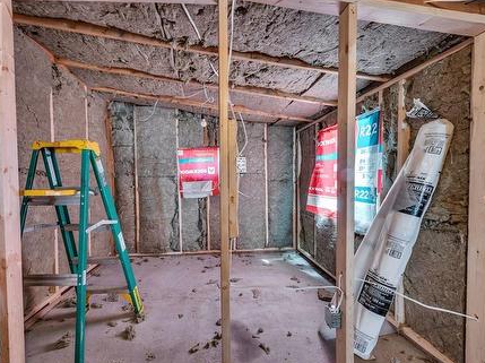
The distance from the camera to the white plastic wrap is 6.1 feet.
The straight-line distance between the wooden plank near (163, 43) and the white plastic wrap near (395, 234) is 6.4 feet.
The photo places the wooden plank near (163, 43) at a depth of 6.4 feet.
Measured in 3D, the distance from point (440, 216) to point (438, 107) is 2.2 feet.
